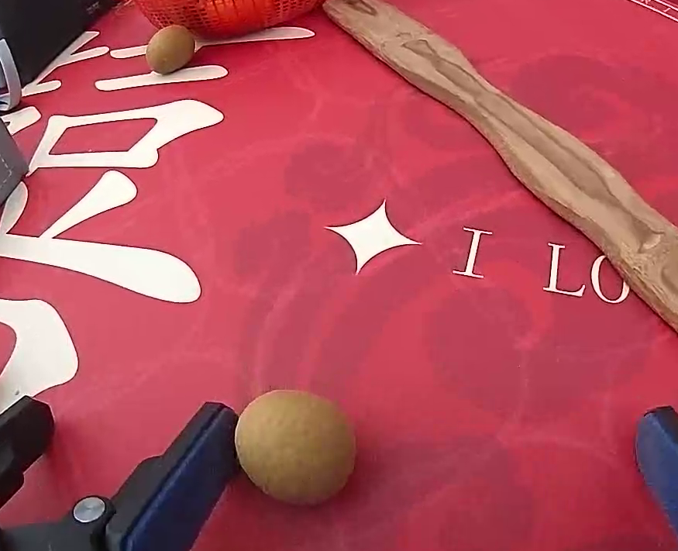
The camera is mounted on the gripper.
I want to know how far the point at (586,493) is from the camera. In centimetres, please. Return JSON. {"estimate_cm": 9.5}
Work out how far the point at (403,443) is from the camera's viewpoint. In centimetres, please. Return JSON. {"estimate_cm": 11.2}
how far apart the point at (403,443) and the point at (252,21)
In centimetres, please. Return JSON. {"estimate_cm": 22.4}
